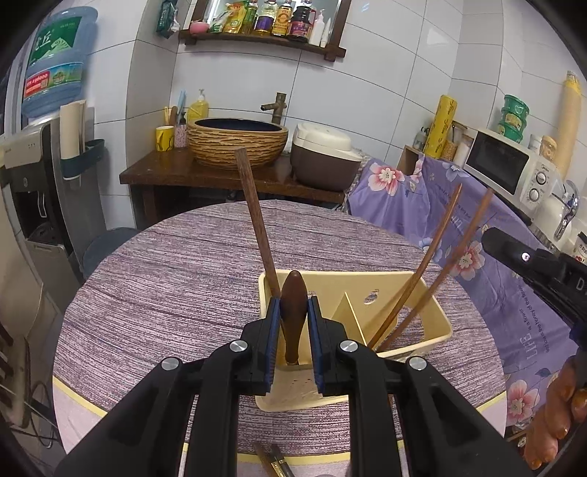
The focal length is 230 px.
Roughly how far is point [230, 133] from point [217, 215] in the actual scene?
30.7 cm

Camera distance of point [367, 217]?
74.2 cm

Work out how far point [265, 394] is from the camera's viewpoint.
6.7 cm

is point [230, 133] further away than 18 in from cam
Yes

